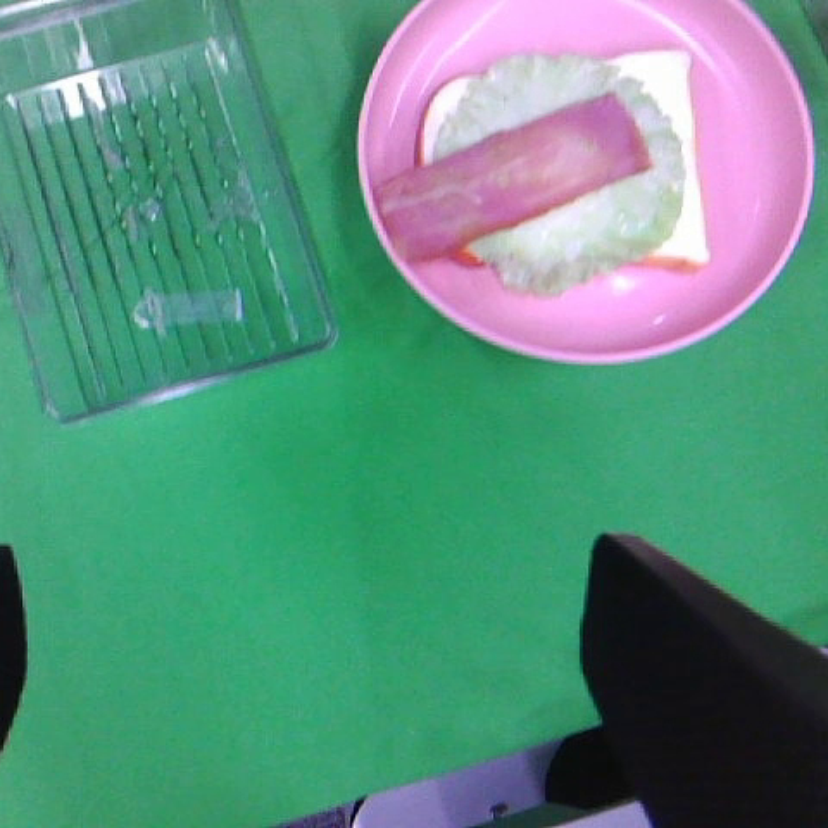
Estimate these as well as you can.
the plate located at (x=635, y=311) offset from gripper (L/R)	Right: 168 mm
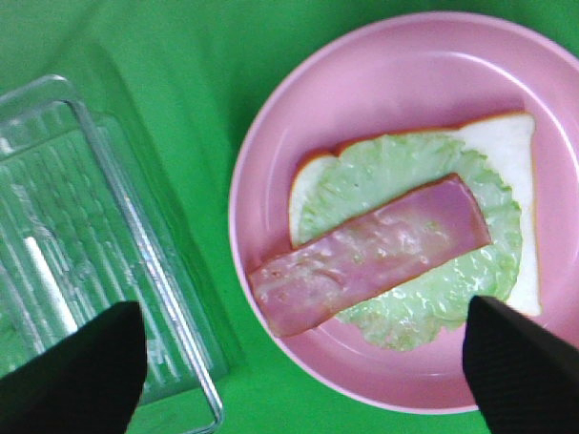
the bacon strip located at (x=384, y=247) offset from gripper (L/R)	Right: 44 mm
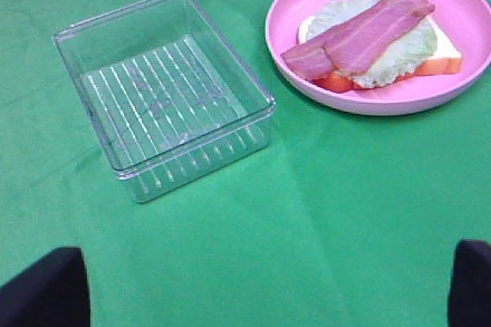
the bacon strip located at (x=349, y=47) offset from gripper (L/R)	Right: 80 mm
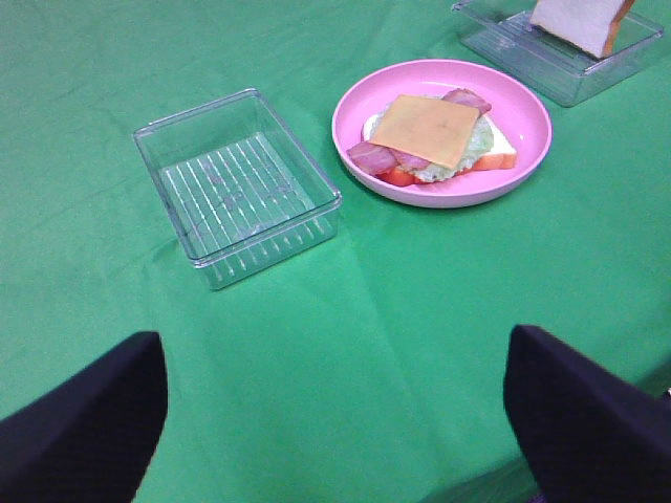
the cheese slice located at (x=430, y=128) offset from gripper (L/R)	Right: 100 mm
